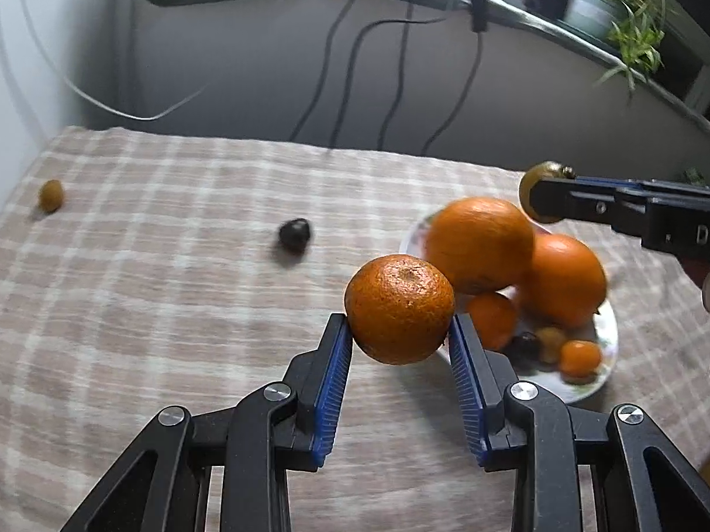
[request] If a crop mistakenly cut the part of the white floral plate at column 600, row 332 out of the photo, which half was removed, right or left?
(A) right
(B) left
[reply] A
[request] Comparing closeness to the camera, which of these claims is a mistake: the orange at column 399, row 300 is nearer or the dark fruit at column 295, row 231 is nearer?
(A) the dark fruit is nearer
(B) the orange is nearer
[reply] A
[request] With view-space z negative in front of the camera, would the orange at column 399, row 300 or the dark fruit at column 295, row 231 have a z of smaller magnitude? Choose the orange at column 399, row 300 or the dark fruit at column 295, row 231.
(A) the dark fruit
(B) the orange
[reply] B
